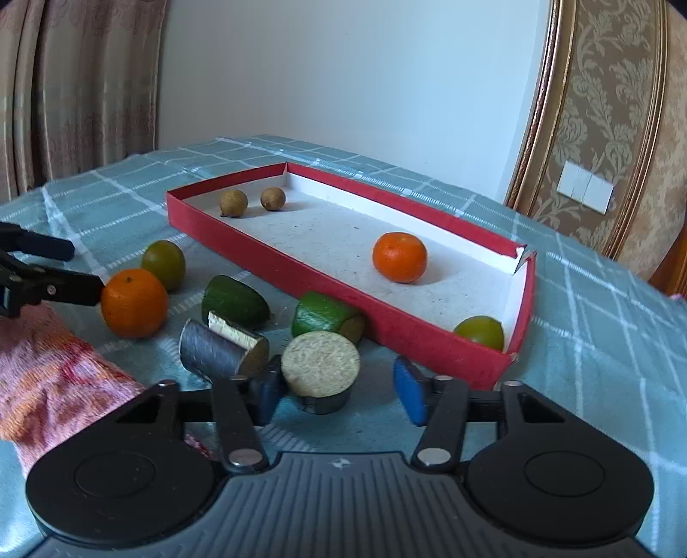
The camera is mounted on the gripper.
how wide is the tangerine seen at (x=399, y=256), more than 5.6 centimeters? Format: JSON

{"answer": false}

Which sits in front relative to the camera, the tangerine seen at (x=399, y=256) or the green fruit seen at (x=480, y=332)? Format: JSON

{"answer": "green fruit"}

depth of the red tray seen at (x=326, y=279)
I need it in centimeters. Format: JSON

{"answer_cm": 19.3}

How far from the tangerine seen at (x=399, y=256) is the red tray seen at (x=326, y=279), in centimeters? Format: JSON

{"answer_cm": 8.0}

